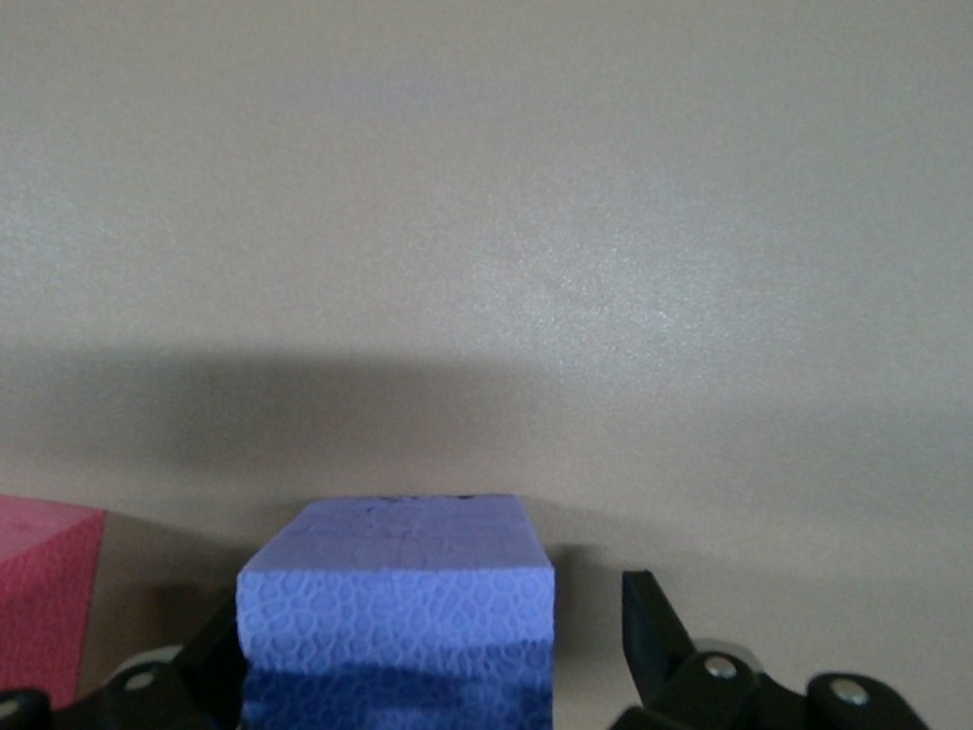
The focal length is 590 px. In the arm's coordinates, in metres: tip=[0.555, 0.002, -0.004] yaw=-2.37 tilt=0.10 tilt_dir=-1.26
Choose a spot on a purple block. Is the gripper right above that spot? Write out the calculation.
Purple block: pixel (397, 610)
Where the gripper would land: (451, 581)
Error right in the picture ≈ -0.009 m
Error up in the picture ≈ 0.015 m (as if seen from straight overhead; perspective puts the point's pixel below the landing spot)
Picture right, in the arm's axes = (cos(yaw), sin(yaw)) = (cos(-2.37), sin(-2.37)) = (-0.717, -0.697)
Picture up, in the arm's axes = (-sin(yaw), cos(yaw)) = (0.697, -0.717)
Move = error right × picture right + error up × picture up = -0.009 × (-0.717, -0.697) + 0.015 × (0.697, -0.717) = (0.017, -0.004) m
Target = tip + move = (0.555, 0.002) + (0.017, -0.004) = (0.572, -0.002) m
Length of the move = √(0.017² + (-0.004)²) = 0.017 m
Lined up (within 0.02 m)? 0.017 < 0.02, so yes
